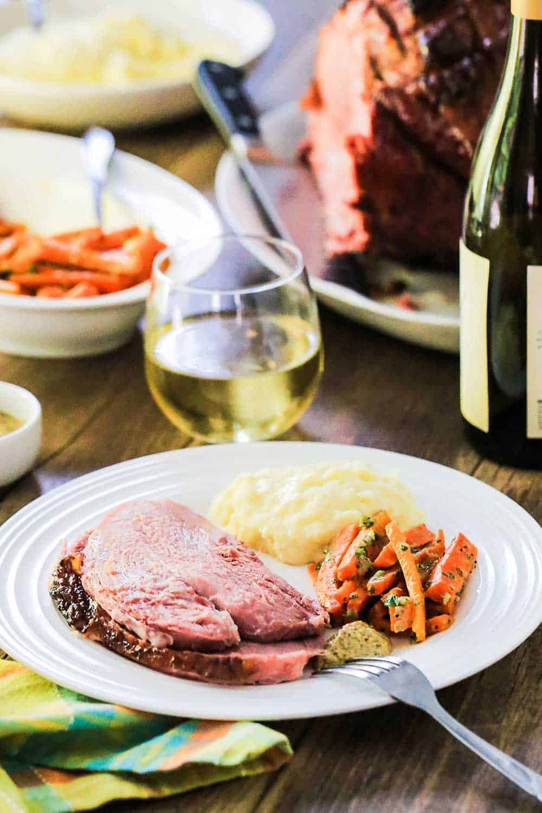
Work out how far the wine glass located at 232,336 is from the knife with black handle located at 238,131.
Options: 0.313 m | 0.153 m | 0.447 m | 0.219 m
0.313 m

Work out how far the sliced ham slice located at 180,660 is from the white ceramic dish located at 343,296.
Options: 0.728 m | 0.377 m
0.377 m

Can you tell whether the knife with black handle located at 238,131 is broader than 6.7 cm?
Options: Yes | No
No

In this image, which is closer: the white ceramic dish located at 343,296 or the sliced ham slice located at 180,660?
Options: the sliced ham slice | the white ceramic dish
the sliced ham slice

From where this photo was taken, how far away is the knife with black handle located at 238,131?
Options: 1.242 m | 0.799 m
1.242 m

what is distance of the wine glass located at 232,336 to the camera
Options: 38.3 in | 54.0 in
38.3 in

